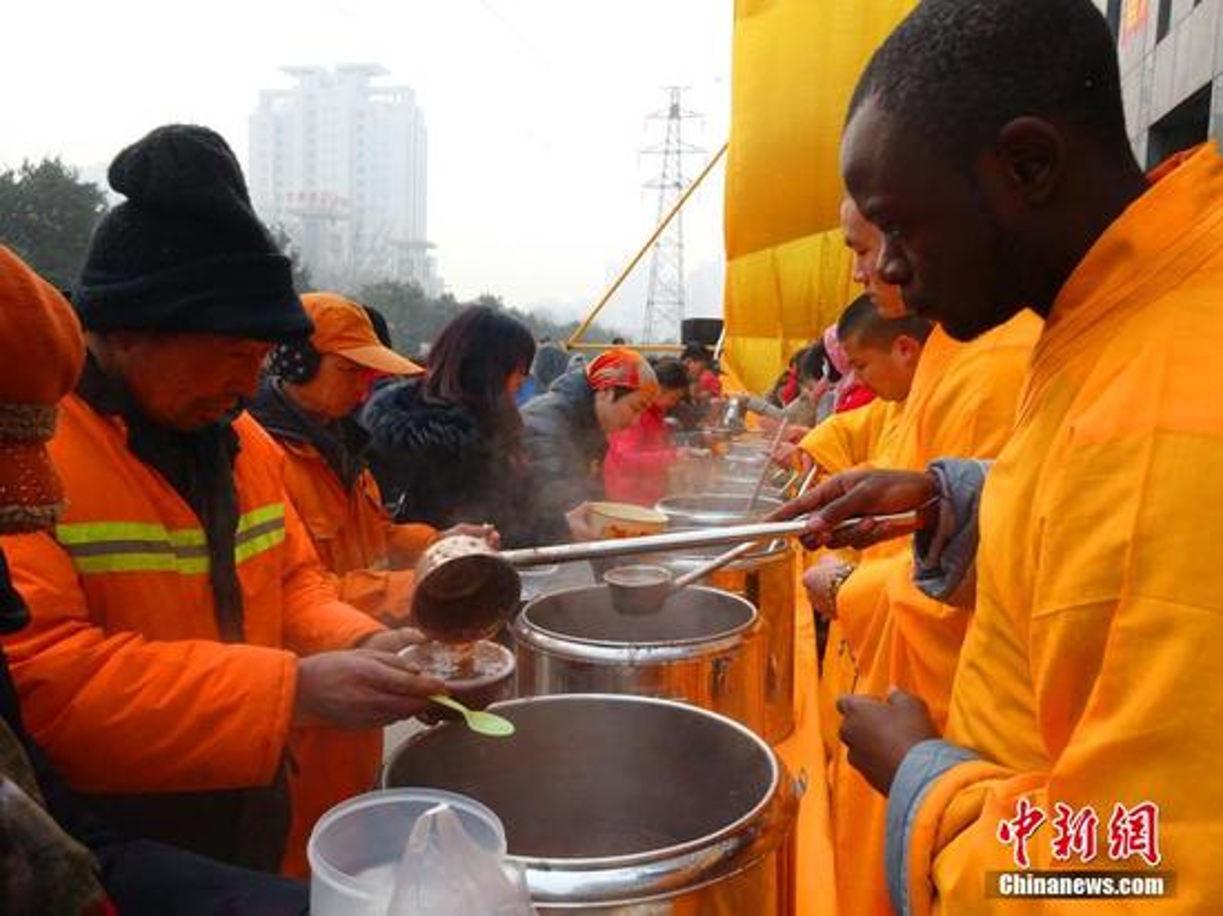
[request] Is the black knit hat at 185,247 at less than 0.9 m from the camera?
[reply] No
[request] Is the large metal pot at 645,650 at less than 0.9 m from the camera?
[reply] No
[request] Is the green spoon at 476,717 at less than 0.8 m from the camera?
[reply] No
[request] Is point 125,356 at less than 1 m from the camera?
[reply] No
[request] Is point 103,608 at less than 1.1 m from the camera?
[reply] No
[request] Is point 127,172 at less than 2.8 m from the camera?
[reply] Yes
